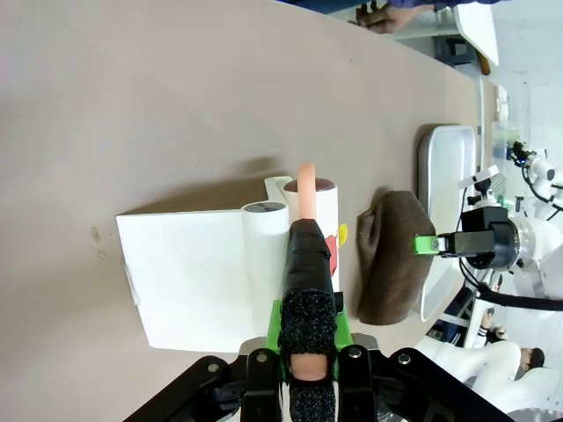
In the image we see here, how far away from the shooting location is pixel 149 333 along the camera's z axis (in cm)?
21.2

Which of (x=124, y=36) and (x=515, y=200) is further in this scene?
(x=515, y=200)

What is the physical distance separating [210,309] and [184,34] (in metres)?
0.192

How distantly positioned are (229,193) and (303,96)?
0.118 m

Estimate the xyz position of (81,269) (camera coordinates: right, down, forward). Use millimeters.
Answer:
(-129, 34, 177)

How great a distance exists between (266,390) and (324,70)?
11.61 inches

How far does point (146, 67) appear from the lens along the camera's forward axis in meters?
0.184

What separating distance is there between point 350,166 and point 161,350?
267mm

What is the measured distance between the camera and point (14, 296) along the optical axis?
0.477ft

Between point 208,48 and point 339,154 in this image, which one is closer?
point 208,48

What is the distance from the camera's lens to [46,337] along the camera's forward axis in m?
0.161

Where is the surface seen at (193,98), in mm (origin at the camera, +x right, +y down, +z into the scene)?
(-62, -84, 213)

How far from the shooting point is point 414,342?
629 mm

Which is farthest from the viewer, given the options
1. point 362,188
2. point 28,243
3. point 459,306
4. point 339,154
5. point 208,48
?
point 459,306

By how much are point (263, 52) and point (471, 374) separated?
929 mm

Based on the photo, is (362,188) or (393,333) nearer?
(362,188)

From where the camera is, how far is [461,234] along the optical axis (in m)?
0.355

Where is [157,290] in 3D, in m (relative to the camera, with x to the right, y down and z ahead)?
(-0.083, 0.050, 0.200)

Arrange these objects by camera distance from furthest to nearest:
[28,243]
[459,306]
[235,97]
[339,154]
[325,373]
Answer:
[459,306] > [339,154] > [235,97] > [28,243] > [325,373]

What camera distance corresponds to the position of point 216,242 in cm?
18.6

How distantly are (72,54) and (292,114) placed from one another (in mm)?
191

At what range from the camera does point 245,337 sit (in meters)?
0.201

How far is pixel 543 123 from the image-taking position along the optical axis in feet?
8.453
